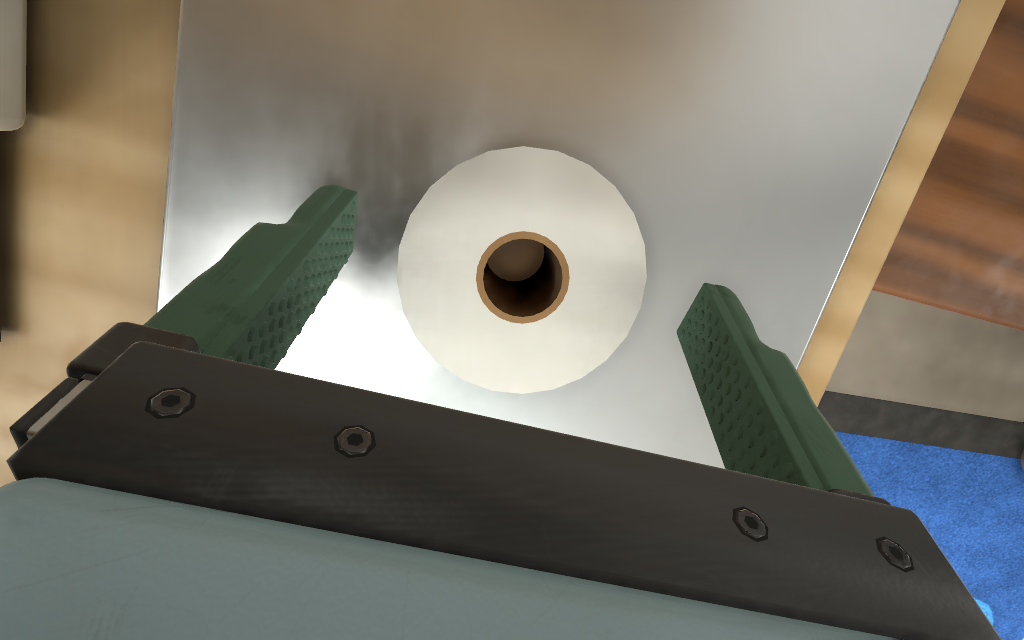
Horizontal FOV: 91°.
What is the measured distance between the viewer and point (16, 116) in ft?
0.742

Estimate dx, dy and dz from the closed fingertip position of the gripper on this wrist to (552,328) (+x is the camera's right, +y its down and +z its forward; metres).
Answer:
(0.008, 0.019, 0.014)

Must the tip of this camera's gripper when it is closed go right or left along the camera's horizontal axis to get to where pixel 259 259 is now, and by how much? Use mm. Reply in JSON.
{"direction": "left", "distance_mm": 57}

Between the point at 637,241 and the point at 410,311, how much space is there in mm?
76

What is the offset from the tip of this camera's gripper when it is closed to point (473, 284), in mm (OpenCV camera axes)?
(-17, 5, 9)

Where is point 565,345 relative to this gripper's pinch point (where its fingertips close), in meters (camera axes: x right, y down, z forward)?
(0.013, 0.025, 0.016)

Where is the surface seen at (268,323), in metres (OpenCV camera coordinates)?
(-0.047, 0.001, 0.097)

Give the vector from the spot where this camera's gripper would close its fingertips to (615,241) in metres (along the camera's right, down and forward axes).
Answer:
(0.028, -0.009, 0.007)

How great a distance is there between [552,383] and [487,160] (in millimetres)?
75

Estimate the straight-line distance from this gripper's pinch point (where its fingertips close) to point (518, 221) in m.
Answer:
0.015

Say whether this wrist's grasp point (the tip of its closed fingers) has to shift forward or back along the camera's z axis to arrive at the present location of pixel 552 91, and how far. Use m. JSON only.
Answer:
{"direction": "forward", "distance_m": 0.048}

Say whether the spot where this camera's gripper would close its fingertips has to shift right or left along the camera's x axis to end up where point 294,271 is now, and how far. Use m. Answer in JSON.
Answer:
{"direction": "left", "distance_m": 0.050}

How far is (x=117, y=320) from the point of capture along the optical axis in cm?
26.9

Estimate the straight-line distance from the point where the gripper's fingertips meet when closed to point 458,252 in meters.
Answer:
0.023

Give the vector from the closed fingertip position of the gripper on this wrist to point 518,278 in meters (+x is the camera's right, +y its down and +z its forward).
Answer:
(-0.002, -0.002, 0.068)

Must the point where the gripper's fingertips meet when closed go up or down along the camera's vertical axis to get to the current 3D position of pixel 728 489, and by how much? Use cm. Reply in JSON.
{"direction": "down", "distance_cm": 3.9}

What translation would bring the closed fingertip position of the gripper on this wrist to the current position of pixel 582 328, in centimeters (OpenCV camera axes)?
(1.8, 1.9, 1.4)

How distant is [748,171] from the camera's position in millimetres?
211

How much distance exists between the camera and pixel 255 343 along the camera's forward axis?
0.306 ft

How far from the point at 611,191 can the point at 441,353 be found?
75 millimetres
